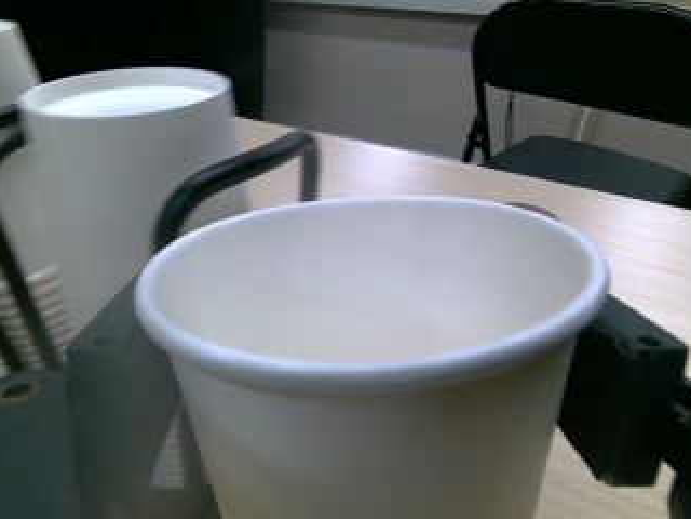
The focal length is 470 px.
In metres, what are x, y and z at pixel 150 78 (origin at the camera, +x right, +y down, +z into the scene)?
(-0.060, -0.056, 0.141)

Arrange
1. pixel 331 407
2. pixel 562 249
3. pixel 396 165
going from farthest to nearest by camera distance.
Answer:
pixel 396 165 → pixel 562 249 → pixel 331 407

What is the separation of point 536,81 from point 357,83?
2.733ft

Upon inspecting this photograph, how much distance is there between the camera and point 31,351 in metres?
0.19

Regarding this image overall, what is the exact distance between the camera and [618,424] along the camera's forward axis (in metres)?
0.07

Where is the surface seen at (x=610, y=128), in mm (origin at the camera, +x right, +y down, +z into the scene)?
(744, -369, 1371)

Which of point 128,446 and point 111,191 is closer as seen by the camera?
point 128,446

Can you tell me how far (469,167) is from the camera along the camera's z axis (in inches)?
18.17

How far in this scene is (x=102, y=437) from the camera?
0.06 m

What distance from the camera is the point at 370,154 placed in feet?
1.58

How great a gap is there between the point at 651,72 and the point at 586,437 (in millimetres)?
881

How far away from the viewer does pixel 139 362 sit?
0.07 meters

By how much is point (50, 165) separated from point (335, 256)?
0.08 m

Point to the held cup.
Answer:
(374, 357)

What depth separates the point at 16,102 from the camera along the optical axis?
16.2 centimetres

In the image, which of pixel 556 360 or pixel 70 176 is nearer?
pixel 556 360

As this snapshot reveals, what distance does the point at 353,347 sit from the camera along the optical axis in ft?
0.32
